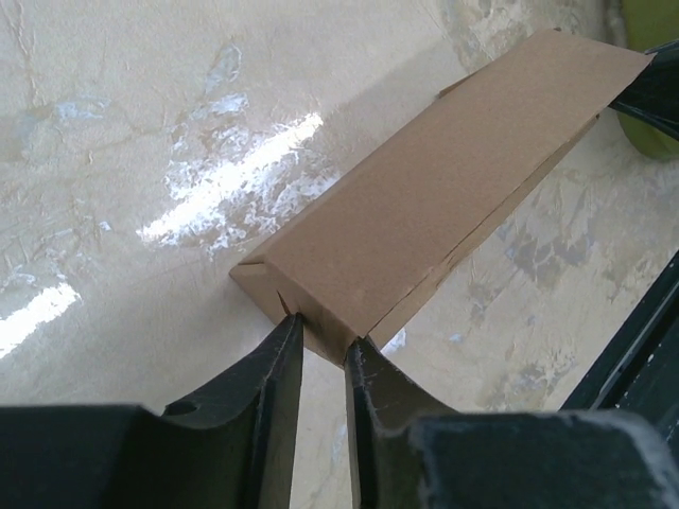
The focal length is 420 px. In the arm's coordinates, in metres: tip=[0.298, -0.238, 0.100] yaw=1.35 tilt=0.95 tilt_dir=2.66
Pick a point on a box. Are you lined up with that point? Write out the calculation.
Box: at (354, 264)
Going straight down, the gripper lands at: (323, 326)
Error right in the image ≈ 0.007 m
Error up in the image ≈ 0.022 m
Image right, in the arm's axes = (cos(yaw), sin(yaw)) = (cos(1.35), sin(1.35)) = (0.219, 0.976)
Image up, in the arm's axes = (-sin(yaw), cos(yaw)) = (-0.976, 0.219)
Move = error right · image right + error up · image up = 0.007 · (0.219, 0.976) + 0.022 · (-0.976, 0.219) = (-0.020, 0.012) m
Target = tip + move = (0.298, -0.238) + (-0.020, 0.012) = (0.278, -0.226) m
Length of the move = √((-0.020)² + 0.012²) = 0.023 m
Lined up (within 0.02 m)? 0.023 ≥ 0.02, so no
